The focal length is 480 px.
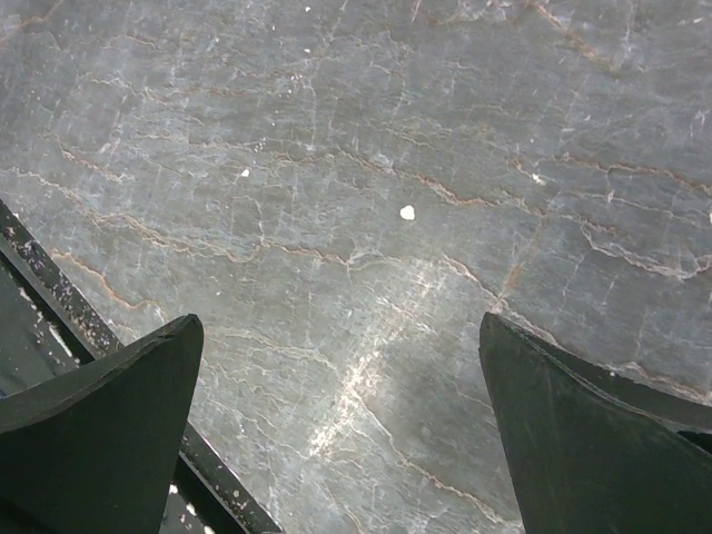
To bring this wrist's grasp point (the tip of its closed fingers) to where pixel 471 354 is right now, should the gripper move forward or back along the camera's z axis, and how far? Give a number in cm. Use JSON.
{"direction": "forward", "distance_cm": 4.3}

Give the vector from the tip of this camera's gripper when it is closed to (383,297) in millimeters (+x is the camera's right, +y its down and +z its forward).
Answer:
(17, -4, 63)

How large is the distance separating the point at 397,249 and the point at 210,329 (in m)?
0.110

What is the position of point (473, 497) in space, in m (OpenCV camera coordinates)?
(0.044, 0.088, 0.182)

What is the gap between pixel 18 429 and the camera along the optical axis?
0.065 meters

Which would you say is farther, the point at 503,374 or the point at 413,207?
the point at 413,207

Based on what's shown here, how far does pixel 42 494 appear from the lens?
0.070m

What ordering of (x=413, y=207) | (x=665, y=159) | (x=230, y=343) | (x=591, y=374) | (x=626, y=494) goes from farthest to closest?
1. (x=230, y=343)
2. (x=413, y=207)
3. (x=665, y=159)
4. (x=591, y=374)
5. (x=626, y=494)

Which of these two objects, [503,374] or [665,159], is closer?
[503,374]

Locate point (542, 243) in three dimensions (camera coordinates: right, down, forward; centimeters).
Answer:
(7.2, -0.9, 18.8)

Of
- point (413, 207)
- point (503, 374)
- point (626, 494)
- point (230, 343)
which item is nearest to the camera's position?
point (626, 494)

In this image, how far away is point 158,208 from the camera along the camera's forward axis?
285 mm

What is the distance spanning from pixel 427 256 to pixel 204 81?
0.182 meters

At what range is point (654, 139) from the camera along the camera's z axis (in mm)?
178

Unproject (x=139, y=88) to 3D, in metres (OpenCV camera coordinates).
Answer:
(-0.144, -0.118, 0.314)

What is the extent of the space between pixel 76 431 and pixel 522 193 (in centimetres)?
17.3

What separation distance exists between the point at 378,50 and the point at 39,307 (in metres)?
0.276

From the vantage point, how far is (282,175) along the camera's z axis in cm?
24.9

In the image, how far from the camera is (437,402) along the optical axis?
19.4 cm

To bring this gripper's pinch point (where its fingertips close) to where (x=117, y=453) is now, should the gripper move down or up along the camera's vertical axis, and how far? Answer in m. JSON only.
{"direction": "down", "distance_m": 0.019}

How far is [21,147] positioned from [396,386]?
35.2 cm

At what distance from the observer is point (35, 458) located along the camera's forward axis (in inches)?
2.67

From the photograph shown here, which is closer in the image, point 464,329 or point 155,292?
point 464,329

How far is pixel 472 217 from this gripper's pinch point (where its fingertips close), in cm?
8.4

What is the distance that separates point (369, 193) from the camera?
0.737 ft

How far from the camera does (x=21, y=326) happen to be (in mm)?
321
